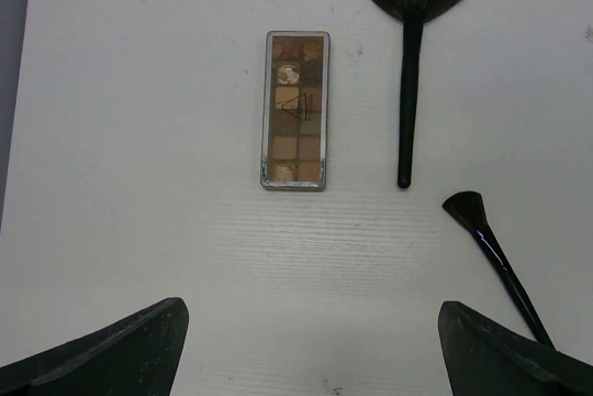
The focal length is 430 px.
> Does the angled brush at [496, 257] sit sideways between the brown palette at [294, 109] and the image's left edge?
No.
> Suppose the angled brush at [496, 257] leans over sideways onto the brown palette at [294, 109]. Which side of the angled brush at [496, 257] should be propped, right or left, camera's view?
Left.
